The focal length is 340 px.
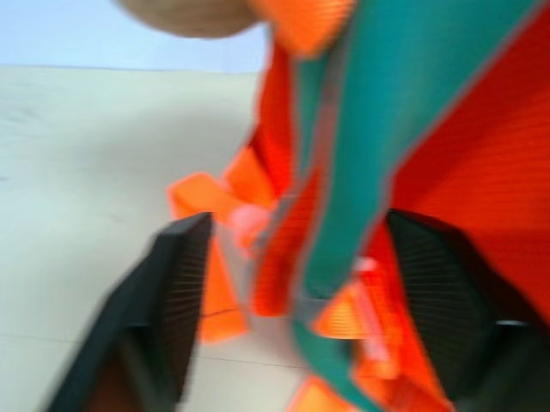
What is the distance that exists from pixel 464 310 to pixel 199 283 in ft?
0.197

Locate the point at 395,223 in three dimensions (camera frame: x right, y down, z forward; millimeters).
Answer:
(34, 5, 92)

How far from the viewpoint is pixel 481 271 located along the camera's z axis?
6.8 cm

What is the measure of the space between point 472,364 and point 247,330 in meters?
0.161

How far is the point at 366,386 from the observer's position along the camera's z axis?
156 mm

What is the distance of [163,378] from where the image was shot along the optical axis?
6.5 centimetres

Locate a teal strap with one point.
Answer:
[361,162]

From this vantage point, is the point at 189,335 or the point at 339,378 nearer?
the point at 189,335

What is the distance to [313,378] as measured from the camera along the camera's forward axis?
7.38 inches

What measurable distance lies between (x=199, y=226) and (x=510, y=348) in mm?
72

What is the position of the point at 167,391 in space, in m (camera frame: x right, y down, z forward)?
(-0.021, 0.037, 0.067)

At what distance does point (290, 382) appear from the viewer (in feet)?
0.612

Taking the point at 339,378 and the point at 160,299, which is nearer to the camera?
the point at 160,299

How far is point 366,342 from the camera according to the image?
0.131m

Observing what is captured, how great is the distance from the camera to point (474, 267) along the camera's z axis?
6.9cm

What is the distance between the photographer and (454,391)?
0.228ft

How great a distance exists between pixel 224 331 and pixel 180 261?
150mm

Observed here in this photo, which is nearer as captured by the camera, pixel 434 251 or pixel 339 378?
pixel 434 251
